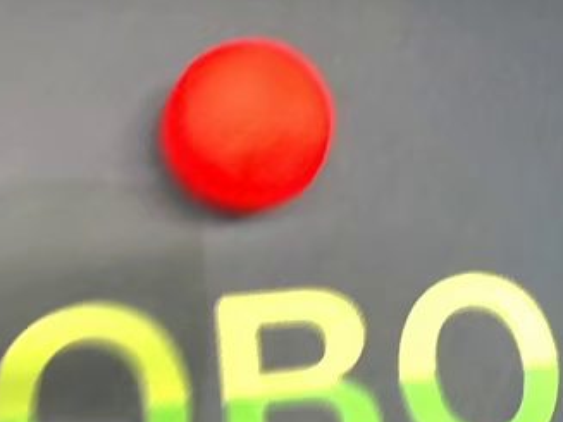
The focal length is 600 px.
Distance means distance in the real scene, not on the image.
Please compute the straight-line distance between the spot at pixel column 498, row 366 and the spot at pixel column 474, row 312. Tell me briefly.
16 mm
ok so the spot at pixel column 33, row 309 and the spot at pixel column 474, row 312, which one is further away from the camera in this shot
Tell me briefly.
The spot at pixel column 474, row 312, by depth.
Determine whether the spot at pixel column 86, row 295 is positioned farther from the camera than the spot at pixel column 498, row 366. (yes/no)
no
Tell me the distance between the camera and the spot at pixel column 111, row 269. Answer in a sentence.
The spot at pixel column 111, row 269 sits about 140 mm away.
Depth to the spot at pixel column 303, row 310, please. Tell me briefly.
About 160 mm from the camera.
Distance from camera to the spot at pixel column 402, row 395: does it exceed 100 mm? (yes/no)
yes
